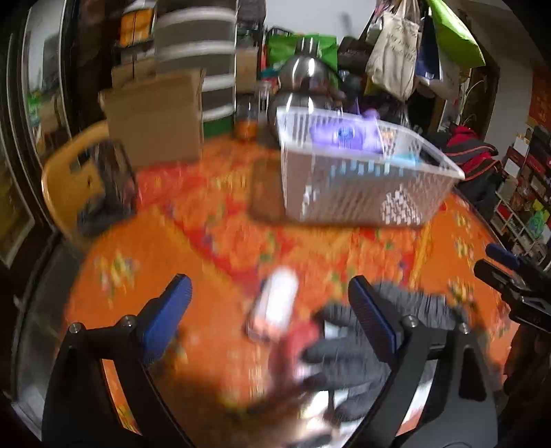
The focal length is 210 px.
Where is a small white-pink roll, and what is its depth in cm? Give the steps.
Position in the image: (276, 305)
Edges: (255, 298), (293, 309)
Size in the image = √((293 − 255)² + (309 − 298)²) = 40 px
Physical size ≈ 3.7 cm
Depth = focal length × physical size ÷ size in the image = 210 × 3.7 ÷ 40 = 19.4 cm
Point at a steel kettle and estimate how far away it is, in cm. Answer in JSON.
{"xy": [303, 79], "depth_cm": 38.0}
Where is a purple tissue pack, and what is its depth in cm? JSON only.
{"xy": [344, 136], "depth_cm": 30.3}
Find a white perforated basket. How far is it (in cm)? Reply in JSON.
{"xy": [362, 186], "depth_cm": 24.6}
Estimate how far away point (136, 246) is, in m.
0.257
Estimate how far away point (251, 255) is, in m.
0.262
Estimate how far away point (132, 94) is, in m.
0.299
